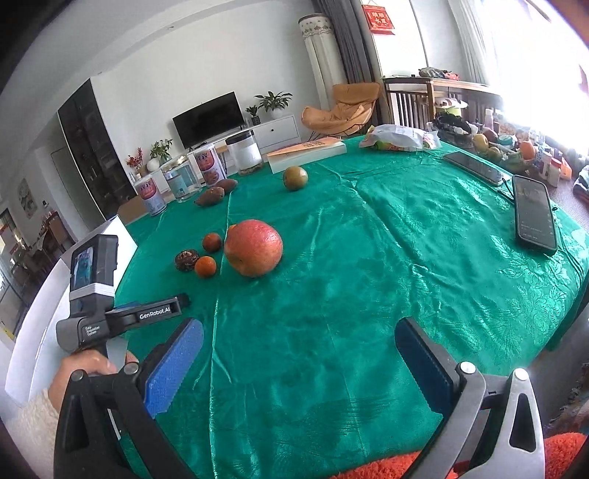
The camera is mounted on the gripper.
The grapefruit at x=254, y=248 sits 24.7 cm from the camera.
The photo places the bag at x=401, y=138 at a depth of 47.0 cm.
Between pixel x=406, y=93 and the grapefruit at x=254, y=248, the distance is 229.5 cm.
